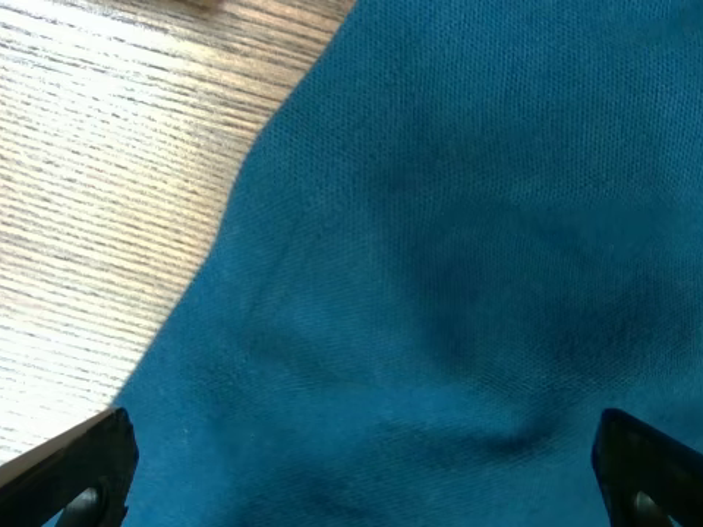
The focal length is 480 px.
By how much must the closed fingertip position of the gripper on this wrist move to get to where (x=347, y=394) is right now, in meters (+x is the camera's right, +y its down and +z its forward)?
(-0.003, 0.003, 0.038)

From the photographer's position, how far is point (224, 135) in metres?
0.120

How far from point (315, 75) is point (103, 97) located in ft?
0.169

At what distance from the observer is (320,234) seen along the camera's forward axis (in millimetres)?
125

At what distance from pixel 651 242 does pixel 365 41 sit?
3.70 inches

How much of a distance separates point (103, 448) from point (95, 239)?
0.192 ft

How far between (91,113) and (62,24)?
0.020 m

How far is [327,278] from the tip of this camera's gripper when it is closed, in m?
0.044

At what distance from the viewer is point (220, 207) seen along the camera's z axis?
0.124 metres

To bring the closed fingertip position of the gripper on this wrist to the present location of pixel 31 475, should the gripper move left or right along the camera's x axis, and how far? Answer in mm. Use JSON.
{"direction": "left", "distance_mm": 48}

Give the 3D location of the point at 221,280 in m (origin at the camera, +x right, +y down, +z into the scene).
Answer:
(-0.034, 0.004, 0.126)

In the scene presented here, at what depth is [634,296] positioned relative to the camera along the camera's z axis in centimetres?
13.1

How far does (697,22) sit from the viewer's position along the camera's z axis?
11.7 cm

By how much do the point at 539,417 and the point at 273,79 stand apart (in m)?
0.118

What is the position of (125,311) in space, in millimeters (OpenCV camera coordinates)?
(-60, 13, 128)

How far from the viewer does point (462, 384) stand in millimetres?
132

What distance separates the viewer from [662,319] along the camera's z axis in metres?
0.132

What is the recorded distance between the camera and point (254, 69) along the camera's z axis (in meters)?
0.117

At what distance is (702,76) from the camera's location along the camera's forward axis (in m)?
0.119

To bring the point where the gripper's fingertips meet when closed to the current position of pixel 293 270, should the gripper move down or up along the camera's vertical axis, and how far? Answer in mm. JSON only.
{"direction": "up", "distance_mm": 32}

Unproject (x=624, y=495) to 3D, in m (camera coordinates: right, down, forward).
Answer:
(0.049, 0.042, 0.083)

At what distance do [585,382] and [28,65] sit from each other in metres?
0.166
